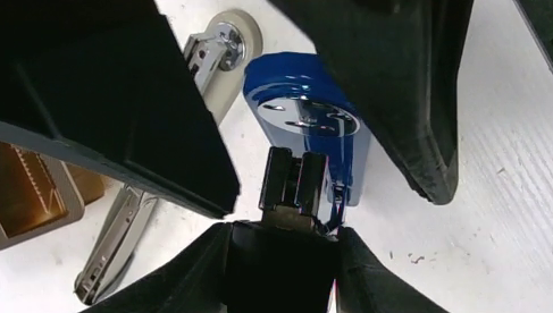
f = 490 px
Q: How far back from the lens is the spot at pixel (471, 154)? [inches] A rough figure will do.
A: 10 inches
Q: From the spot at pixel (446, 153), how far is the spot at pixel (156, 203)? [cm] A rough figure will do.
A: 30 centimeters
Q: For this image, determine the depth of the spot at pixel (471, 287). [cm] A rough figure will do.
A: 27 centimeters
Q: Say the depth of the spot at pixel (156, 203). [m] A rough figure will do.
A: 0.38 meters
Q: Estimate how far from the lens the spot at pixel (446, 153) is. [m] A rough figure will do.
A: 0.11 meters
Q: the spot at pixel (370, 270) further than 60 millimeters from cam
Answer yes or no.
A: yes
